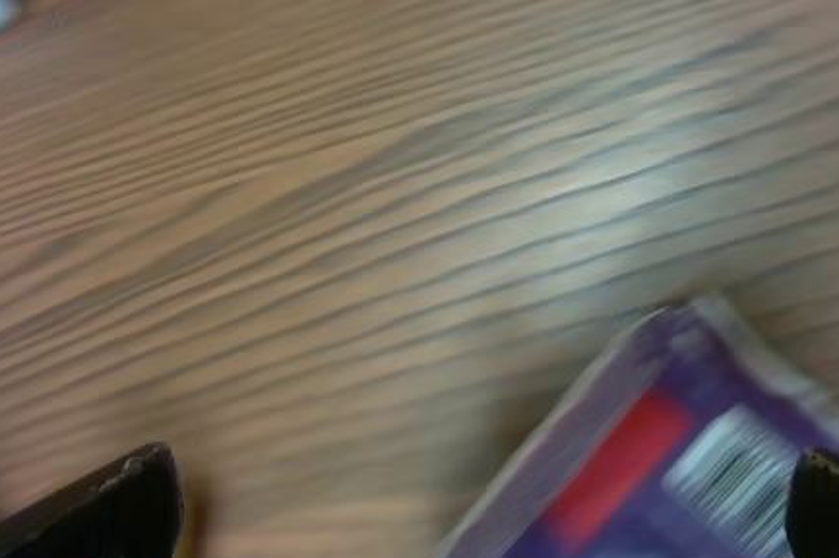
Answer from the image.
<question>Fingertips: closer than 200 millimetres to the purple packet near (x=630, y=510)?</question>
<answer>yes</answer>
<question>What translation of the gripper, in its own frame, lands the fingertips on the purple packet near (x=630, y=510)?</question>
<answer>right: 46 millimetres / down: 81 millimetres / forward: 70 millimetres</answer>
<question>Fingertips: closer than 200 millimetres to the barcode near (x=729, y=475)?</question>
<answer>yes</answer>
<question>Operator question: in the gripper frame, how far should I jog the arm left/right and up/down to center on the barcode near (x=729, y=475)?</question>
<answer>right: 73 millimetres / down: 66 millimetres</answer>
